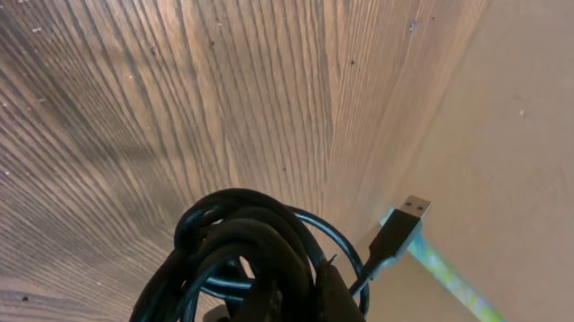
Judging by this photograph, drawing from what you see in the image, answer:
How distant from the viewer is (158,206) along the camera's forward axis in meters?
0.29

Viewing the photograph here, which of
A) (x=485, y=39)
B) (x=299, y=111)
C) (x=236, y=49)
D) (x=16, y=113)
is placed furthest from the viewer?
(x=485, y=39)

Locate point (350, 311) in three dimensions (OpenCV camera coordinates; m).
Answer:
(0.012, 0.027, 0.068)

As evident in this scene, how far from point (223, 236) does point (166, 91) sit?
0.14 m

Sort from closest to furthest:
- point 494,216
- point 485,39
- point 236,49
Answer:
point 236,49
point 485,39
point 494,216

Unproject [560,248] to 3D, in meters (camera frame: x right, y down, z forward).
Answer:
(0.441, 0.141, 0.576)

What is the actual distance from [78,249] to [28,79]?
14.5 centimetres

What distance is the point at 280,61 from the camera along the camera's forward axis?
26.6 centimetres

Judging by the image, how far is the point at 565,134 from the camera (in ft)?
1.51

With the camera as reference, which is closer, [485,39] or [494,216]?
[485,39]

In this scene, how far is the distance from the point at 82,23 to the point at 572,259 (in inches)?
28.12

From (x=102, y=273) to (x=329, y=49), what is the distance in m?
0.26

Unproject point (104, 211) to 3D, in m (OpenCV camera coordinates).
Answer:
(-0.123, 0.034, 0.258)

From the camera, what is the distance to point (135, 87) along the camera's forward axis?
8.02 inches

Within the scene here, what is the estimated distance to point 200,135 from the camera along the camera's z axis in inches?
10.51

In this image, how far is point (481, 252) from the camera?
29.30 inches

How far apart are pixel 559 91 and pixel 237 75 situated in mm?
414

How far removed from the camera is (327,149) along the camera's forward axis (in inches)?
16.82

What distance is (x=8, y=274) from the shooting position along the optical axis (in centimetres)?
24.1

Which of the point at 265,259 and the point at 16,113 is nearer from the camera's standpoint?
the point at 265,259

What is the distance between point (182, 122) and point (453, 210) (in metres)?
0.65

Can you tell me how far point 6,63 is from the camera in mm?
156

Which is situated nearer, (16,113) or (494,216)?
(16,113)
